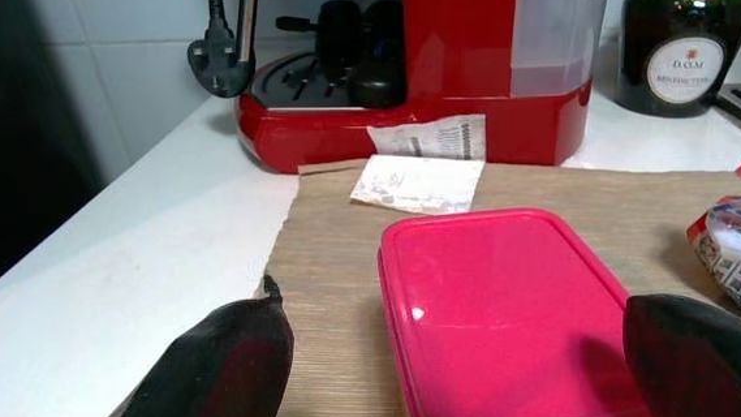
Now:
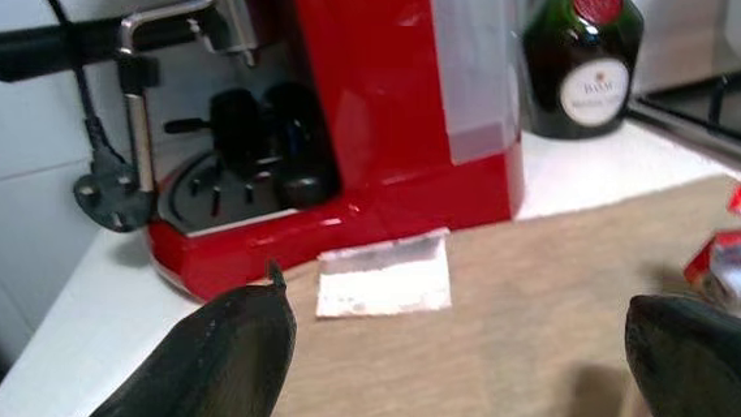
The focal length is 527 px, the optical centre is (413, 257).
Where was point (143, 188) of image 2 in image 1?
[242, 58]
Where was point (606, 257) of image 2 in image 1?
[628, 213]
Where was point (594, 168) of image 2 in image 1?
[658, 143]
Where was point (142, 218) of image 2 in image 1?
[236, 88]
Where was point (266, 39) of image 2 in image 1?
out of view
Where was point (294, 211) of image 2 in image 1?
[362, 109]
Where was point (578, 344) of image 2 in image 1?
hidden
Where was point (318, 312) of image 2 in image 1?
[352, 195]
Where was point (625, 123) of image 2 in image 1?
[710, 110]
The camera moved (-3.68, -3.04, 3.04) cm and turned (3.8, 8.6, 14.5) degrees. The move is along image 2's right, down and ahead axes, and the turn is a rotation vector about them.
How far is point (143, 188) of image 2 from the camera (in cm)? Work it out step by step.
Match in image 1: (242, 58)
Lens distortion: small
With the camera's turn undone = (242, 58) rotated by (-3.8, -8.6, -14.5) degrees = (111, 146)
Parallax in y = 146 - 188 = -42 px
Pixels from centre = 146 - 257 = -111 px
Depth = (focal length × move down - pixels from centre × move ahead) / parallax = (527 × (-3.04) - (-111) × 3.04) / (-42) = (-1602.08 - (-337.44)) / (-42) = -1264.64 / (-42) = 30.1 cm
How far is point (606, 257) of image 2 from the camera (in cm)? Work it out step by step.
Match in image 1: (628, 213)
Lens distortion: small
With the camera's turn undone = (628, 213) rotated by (-3.8, -8.6, -14.5) degrees = (528, 209)
Parallax in x = 528 - 606 = -78 px
Pixels from centre = 528 - 413 = 115 px
Depth = (focal length × move right - pixels from centre × move ahead) / parallax = (527 × (-3.68) - 115 × 3.04) / (-78) = (-1939.36 - 349.6) / (-78) = -2288.96 / (-78) = 29.3 cm
